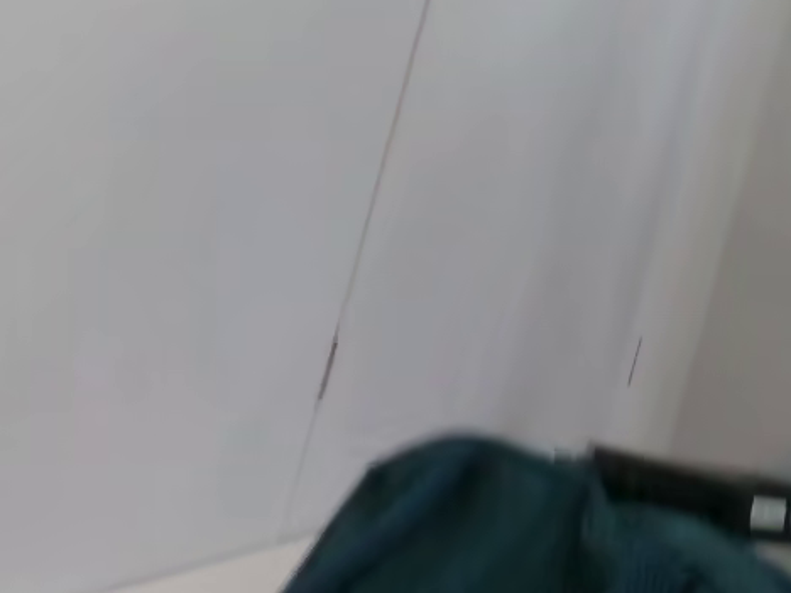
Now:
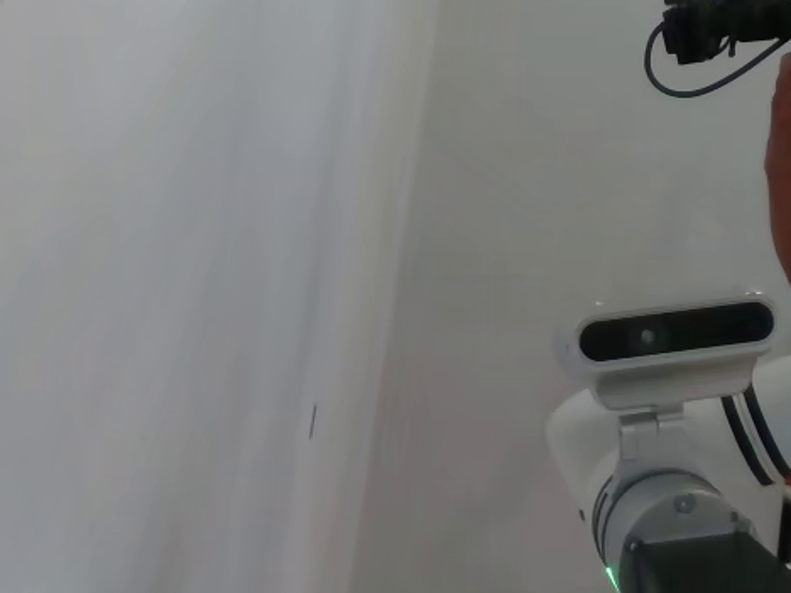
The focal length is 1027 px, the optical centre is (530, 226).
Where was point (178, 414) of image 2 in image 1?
[527, 333]
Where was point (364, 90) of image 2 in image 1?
[715, 63]
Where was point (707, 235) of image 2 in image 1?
out of view
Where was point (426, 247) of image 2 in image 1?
[755, 223]
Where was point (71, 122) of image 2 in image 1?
[479, 67]
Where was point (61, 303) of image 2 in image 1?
[454, 218]
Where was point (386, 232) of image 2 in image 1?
[718, 203]
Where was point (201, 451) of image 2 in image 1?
[541, 371]
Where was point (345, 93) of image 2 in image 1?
[698, 64]
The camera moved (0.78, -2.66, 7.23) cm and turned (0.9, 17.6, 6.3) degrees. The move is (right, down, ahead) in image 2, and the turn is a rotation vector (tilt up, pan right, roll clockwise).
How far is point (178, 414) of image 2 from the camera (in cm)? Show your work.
In image 1: (527, 333)
Lens distortion: small
Without the rotation = (527, 333) rotated by (-0.9, -17.6, -6.3) degrees = (215, 373)
Parallax in y = 373 - 414 = -41 px
Pixels from centre = 373 - 226 = 147 px
Depth = (focal length * move down - pixels from centre * move ahead) / parallax = (1027 * (-2.66) - 147 * 7.23) / (-41) = (-2731.82 - 1062.81) / (-41) = -3794.63 / (-41) = 92.6 cm
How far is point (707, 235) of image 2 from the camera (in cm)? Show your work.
In image 1: out of view, so can't triangulate
Depth by eye: about 180.0 cm
